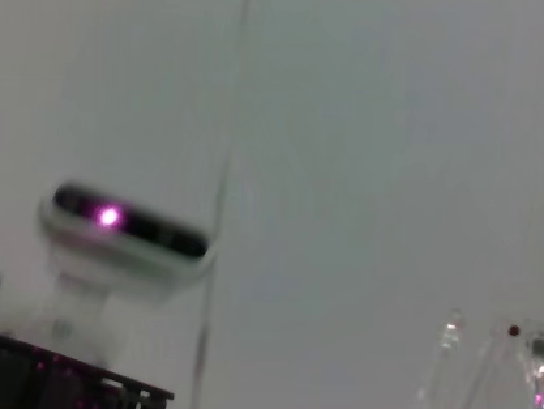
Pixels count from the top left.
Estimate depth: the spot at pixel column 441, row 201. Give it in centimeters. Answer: 78.4
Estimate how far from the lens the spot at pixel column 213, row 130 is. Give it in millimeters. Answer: 782
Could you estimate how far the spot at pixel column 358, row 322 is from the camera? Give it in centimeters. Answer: 77.6
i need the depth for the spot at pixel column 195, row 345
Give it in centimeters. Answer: 76.8
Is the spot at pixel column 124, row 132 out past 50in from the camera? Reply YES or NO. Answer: NO
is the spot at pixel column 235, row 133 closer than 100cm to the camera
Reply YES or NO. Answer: YES
